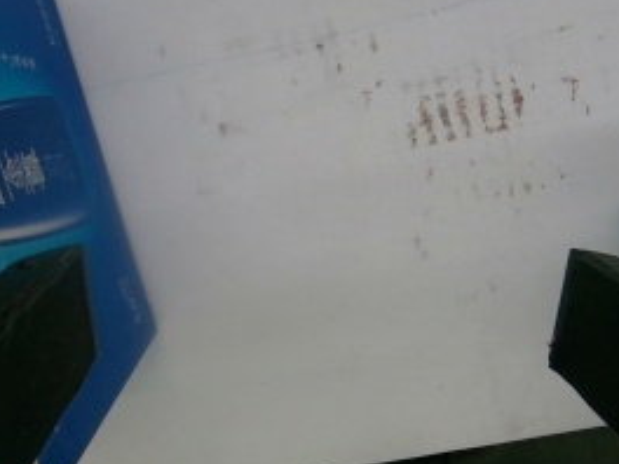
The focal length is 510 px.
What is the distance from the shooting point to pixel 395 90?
1.031 feet

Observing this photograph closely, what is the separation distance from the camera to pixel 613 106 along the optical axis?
0.325 metres

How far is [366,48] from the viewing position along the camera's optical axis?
0.307 meters

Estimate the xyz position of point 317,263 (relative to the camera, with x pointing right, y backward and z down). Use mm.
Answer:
(5, -338, 21)

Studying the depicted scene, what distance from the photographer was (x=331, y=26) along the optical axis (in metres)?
0.303

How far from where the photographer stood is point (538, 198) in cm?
33.6

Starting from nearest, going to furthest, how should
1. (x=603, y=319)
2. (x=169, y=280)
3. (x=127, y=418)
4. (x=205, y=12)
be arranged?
1. (x=603, y=319)
2. (x=205, y=12)
3. (x=169, y=280)
4. (x=127, y=418)

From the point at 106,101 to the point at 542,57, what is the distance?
26.5 centimetres

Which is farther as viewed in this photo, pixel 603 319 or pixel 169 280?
pixel 169 280

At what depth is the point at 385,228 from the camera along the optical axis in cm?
33.5

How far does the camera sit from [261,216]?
1.075 feet

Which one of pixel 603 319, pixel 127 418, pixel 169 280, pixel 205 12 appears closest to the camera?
pixel 603 319

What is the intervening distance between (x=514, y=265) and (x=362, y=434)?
0.159 meters

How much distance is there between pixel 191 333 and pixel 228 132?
13.9 cm

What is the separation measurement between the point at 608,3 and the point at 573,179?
10.4 centimetres

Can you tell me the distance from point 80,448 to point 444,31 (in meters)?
0.294

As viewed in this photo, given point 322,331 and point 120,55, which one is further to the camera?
point 322,331

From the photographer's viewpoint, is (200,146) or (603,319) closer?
(603,319)

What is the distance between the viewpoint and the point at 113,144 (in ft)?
1.020

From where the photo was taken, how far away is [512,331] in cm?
35.8

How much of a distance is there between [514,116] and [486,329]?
142 mm

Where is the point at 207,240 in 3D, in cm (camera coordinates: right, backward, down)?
(-6.7, -32.9, 0.5)

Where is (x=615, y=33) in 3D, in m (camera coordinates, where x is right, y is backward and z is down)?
(0.180, -0.314, -0.117)
